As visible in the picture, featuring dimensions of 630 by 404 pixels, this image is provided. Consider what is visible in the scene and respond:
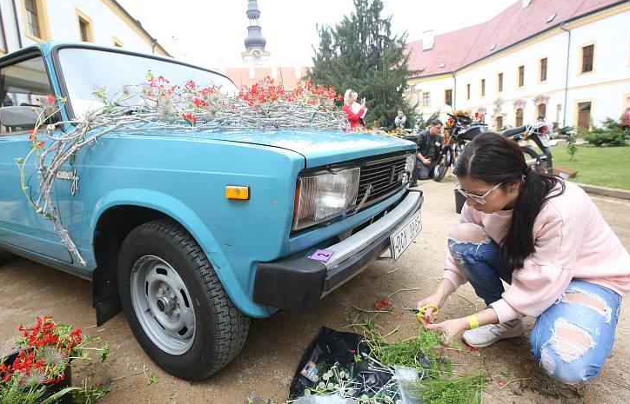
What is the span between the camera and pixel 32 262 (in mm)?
3525

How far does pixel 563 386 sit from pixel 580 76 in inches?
1181

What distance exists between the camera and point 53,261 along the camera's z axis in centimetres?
231

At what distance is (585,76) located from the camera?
79.7 ft

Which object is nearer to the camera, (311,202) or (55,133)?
(311,202)

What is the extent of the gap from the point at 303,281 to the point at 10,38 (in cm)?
1266

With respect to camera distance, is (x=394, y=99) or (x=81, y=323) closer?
(x=81, y=323)

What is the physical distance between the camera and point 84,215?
1893 mm

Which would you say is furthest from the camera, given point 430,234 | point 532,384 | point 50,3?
point 50,3

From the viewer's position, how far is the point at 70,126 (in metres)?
1.96

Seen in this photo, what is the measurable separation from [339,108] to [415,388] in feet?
8.08

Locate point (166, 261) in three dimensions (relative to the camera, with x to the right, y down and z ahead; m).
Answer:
(-0.69, 0.27, 1.62)

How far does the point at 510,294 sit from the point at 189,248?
4.83 feet

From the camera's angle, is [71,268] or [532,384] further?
[71,268]

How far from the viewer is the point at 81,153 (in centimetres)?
187

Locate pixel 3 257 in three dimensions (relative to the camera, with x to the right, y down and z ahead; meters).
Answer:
(-3.30, 0.59, 3.65)

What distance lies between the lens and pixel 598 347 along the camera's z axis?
1527 mm

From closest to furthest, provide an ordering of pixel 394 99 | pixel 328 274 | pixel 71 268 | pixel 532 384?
1. pixel 328 274
2. pixel 532 384
3. pixel 71 268
4. pixel 394 99

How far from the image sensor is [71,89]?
2063mm

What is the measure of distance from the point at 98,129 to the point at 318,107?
162 cm

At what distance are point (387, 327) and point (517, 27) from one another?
123 ft

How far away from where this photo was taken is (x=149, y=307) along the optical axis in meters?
1.92

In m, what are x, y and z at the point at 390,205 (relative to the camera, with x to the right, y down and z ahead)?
(0.50, 0.02, 2.37)
